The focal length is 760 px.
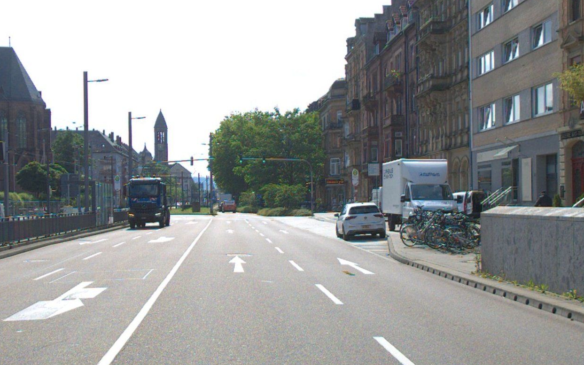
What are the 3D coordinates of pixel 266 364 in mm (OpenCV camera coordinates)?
(-262, 1758, 7659)

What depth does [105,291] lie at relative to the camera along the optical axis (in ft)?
45.7

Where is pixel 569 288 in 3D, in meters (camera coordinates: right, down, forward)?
(4.40, 1.61, 12.36)

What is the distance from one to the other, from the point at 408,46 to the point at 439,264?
167 ft

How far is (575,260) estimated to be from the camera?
481 inches

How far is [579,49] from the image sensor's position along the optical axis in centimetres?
3600

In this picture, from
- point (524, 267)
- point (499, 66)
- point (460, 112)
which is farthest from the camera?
point (460, 112)

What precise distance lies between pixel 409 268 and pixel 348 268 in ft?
5.06

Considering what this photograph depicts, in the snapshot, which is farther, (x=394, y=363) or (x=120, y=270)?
(x=120, y=270)

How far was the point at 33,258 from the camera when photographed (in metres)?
24.6

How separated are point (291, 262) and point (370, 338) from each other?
39.0 feet

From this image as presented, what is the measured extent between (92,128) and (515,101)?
80.6ft

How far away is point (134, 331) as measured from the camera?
946 cm

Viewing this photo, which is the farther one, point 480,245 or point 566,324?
point 480,245

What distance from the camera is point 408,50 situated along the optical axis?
68554 mm

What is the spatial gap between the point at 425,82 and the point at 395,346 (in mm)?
51035

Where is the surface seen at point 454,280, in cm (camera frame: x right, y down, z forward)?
(346, 199, 1644)

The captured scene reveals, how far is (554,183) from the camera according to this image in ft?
127

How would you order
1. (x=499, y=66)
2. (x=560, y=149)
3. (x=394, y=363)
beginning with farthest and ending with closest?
(x=499, y=66), (x=560, y=149), (x=394, y=363)

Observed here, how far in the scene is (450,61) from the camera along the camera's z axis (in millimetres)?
56352

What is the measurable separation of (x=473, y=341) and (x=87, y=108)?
127ft

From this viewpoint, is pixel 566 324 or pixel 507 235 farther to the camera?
pixel 507 235

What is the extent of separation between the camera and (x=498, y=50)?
4711 centimetres
